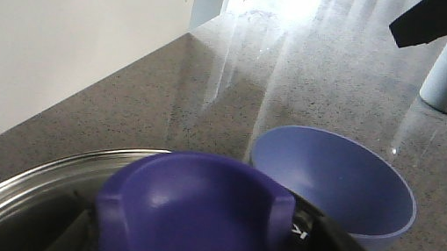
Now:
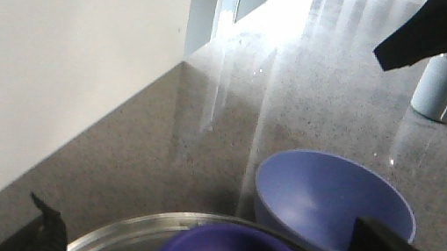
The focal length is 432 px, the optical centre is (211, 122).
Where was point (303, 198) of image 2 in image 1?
[300, 175]
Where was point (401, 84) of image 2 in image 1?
[411, 74]
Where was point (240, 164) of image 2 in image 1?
[238, 138]
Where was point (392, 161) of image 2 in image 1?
[395, 149]
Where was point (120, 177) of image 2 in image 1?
[112, 141]
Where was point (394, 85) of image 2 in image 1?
[404, 74]
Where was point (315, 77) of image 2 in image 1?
[323, 60]
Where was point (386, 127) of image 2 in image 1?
[392, 115]
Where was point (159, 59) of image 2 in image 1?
[163, 27]
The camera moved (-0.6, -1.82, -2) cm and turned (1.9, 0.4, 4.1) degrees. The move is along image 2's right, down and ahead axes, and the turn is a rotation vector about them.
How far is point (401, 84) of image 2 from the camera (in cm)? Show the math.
Match in image 1: (411, 74)
Lens distortion: small
Without the rotation = (411, 74) rotated by (-1.9, -0.4, -4.1) degrees = (403, 75)
Shift in y = 75 - 84 = -9 px, too small to triangulate
Depth ≈ 88.6 cm
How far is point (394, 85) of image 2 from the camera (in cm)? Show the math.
Match in image 1: (404, 74)
Lens distortion: small
Without the rotation = (404, 74) rotated by (-1.9, -0.4, -4.1) degrees = (396, 75)
Shift in y = 75 - 85 = -10 px
Pixels from centre = 75 - 122 = -47 px
Depth = (focal length · move down - pixels from centre · move ahead) / shift = (432 · (-1.82) - (-47) · (-2)) / (-10) = (-786.24 - 94) / (-10) = -880.24 / (-10) = 88.0 cm
